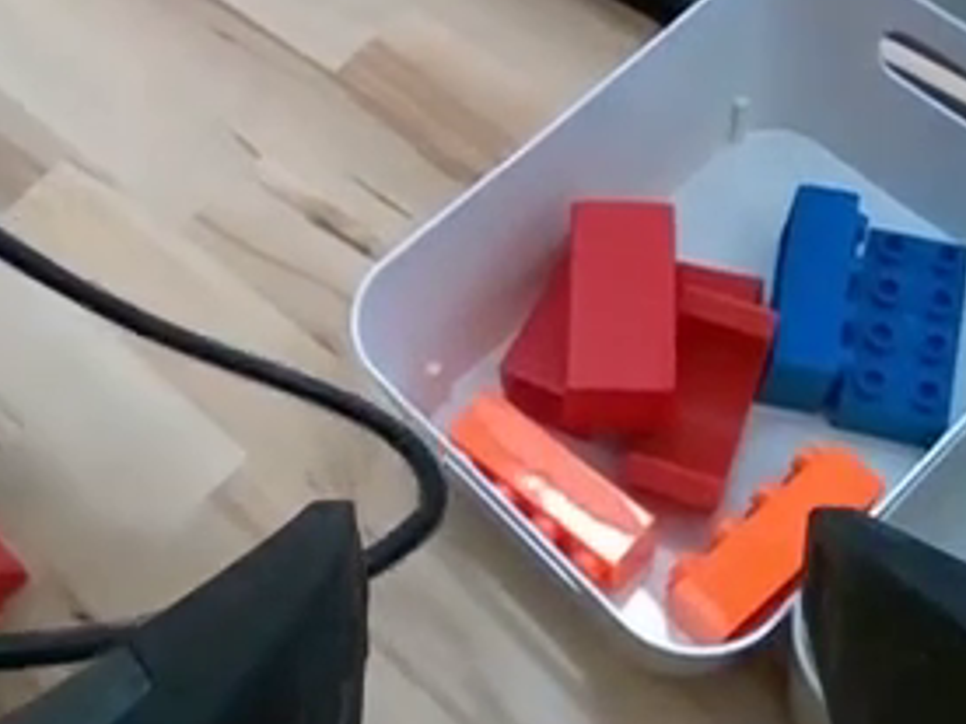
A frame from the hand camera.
If the photo were rotated 180 degrees, which side of the small red block near (617, 229) would the blue brick near (897, 386) be on, left or right?
Answer: Left.
Which direction, right or left, must x grow across the image so that the small red block near (617, 229) gets a smaller x than the blue brick near (897, 386)?
Answer: Right.
Taking image rows numbered from the top, is the row of the blue brick near (897, 386) minus the row of the small red block near (617, 229) negative or positive?
Answer: Positive.
Would taping a card over the left half of the image leave the white tray near (757, 106) mostly uncovered?
Answer: Yes.
